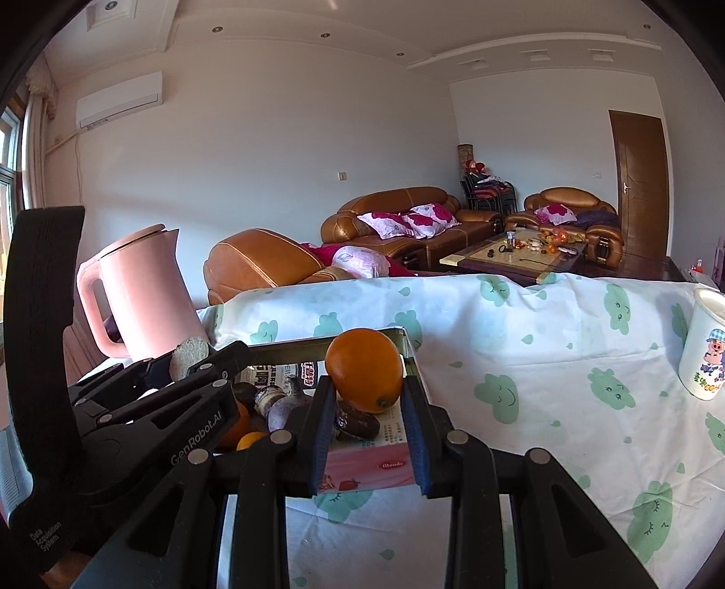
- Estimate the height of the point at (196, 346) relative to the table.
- 0.116 m
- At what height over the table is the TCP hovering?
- 0.097 m
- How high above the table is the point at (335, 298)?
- 0.048 m
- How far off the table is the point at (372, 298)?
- 0.048 m
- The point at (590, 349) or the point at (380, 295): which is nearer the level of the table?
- the point at (590, 349)
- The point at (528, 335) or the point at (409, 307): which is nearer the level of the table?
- the point at (528, 335)
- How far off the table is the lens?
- 0.186 m
